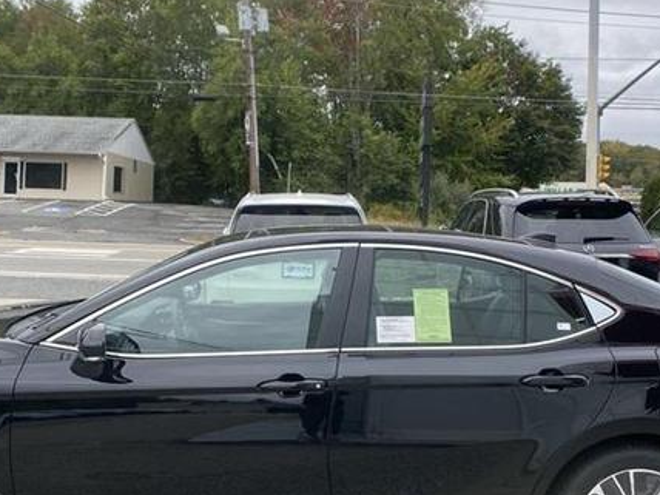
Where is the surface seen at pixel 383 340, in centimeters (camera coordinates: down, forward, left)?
(37, 351, -22)

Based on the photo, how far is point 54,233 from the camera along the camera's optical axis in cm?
2875

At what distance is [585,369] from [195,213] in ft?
127

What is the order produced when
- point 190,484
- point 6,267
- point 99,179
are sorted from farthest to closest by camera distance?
1. point 99,179
2. point 6,267
3. point 190,484

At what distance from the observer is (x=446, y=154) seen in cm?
4955

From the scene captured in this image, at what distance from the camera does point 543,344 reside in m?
3.50

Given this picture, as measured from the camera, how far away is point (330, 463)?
3.38 m

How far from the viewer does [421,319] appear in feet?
11.6

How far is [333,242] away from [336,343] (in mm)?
440

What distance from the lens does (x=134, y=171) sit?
162 feet

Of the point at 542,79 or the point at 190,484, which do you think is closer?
the point at 190,484

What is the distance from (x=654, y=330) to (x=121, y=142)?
44.1 meters

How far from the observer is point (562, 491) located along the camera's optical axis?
137 inches

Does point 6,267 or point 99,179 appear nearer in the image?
point 6,267

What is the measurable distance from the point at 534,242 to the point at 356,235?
0.82 metres

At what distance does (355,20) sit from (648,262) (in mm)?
42234

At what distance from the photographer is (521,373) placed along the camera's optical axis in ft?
11.2

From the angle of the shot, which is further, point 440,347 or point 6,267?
point 6,267

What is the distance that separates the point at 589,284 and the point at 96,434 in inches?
82.3

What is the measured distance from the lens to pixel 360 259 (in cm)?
361

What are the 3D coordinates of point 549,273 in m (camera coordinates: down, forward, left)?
(0.11, 3.62, -0.92)

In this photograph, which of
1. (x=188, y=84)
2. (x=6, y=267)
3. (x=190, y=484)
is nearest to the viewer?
(x=190, y=484)

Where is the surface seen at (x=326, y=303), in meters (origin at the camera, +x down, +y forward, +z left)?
(0.23, 3.57, 0.02)
